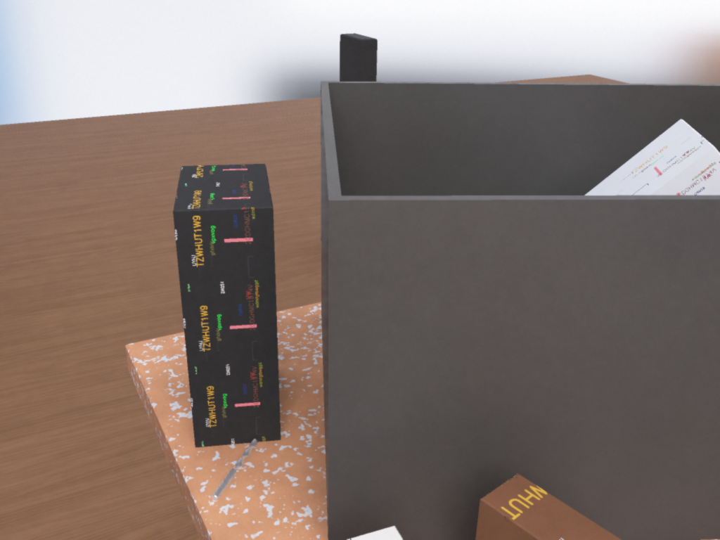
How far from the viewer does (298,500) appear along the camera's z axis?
0.470 metres

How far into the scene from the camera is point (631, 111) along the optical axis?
0.632m

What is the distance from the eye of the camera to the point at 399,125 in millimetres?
624

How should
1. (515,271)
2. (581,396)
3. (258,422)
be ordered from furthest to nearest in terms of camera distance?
1. (258,422)
2. (581,396)
3. (515,271)

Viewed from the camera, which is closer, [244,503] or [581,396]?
[581,396]

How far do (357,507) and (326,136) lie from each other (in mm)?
221

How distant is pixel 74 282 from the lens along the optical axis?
94.39 inches

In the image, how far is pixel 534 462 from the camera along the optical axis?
41.2 centimetres

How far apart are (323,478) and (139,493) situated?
1.151 meters

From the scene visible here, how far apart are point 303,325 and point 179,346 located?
0.114 metres

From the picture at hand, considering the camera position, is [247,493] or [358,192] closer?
[247,493]

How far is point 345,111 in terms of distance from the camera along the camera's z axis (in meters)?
0.616

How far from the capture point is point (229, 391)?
50.0cm

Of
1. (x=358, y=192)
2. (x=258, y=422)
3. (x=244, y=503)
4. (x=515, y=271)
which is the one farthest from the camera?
(x=358, y=192)

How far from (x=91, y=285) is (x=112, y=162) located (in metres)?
1.424

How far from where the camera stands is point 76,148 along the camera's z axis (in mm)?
3861

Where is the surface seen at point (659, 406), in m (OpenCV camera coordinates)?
(0.165, 0.075, 0.401)

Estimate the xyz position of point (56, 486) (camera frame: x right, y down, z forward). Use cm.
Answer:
(-63.4, 45.2, 152.1)

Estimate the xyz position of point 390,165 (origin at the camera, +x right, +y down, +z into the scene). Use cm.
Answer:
(2.7, -9.2, 63.9)

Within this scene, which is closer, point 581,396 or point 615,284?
point 615,284

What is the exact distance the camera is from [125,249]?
2647 millimetres

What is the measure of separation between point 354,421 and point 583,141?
0.373m

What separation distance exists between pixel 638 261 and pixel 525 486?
0.415 feet
